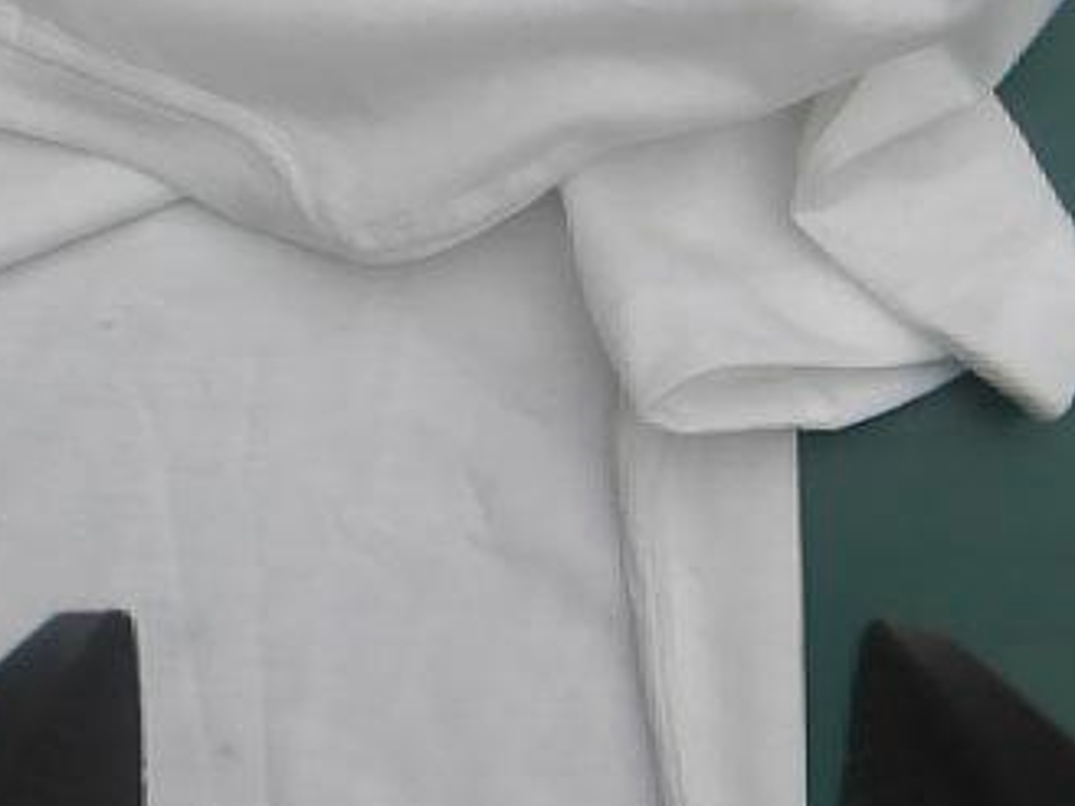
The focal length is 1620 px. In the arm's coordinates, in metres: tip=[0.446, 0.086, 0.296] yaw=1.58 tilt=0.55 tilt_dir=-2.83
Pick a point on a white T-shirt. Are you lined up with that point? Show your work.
White T-shirt: at (299, 188)
Spot straight below the gripper: (660, 634)
Error right in the image ≈ -0.073 m
Error up in the image ≈ 0.090 m
Image right, in the arm's axes = (cos(yaw), sin(yaw)) = (cos(1.58), sin(1.58)) = (-0.009, 1.000)
Image up, in the arm's axes = (-sin(yaw), cos(yaw)) = (-1.000, -0.009)
Move = error right * image right + error up * image up = -0.073 * (-0.009, 1.000) + 0.090 * (-1.000, -0.009) = (-0.089, -0.074) m
Goal = tip + move = (0.446, 0.086) + (-0.089, -0.074) = (0.357, 0.012) m
Length of the move = sqrt((-0.089)^2 + (-0.074)^2) = 0.116 m
Lined up (within 0.02 m)? 0.116 >= 0.02, so no
